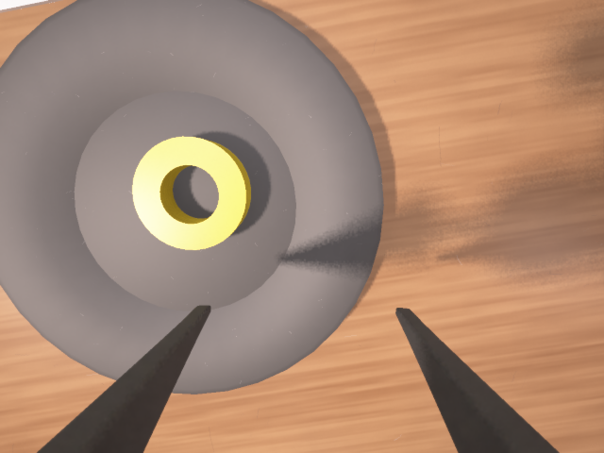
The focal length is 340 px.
the plate at pixel (140, 99) z distance from camera	19.3 centimeters.
the surface at (109, 212) depth from viewpoint	20.5 centimeters.
camera-to-surface at (244, 139) distance	19.7 centimeters.
foreground pick, the surface at (178, 71) vs the surface at (174, 304)	The surface at (178, 71).
the surface at (598, 442) depth	23.9 centimeters.
the surface at (109, 212) → the surface at (327, 128) length	13.9 centimeters.
estimated depth of the surface at (327, 128)	18.8 centimeters.
the surface at (435, 101) depth value	19.7 centimeters.
